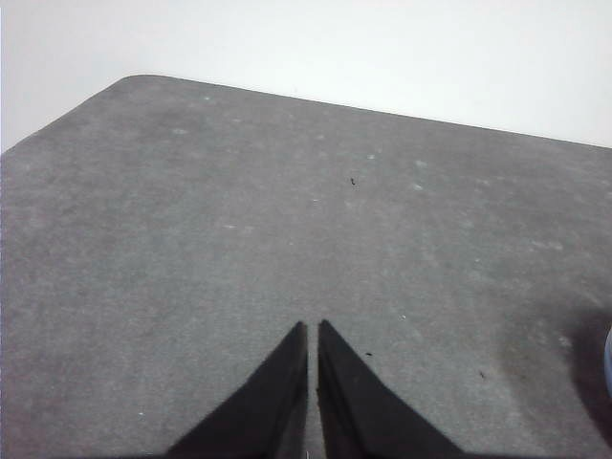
Q1. Depth check: which is nearer the camera, the surface at (72, 81) or the surface at (113, 326)?
A1. The surface at (113, 326).

Q2. Measure the surface at (113, 326) to the surface at (442, 317), straight line. (in centimeters)
A2. Approximately 22.2 centimeters.

Q3. Determine the distance from the surface at (12, 17) to the surface at (360, 429). (in centimeters)
A3. Approximately 81.2 centimeters.

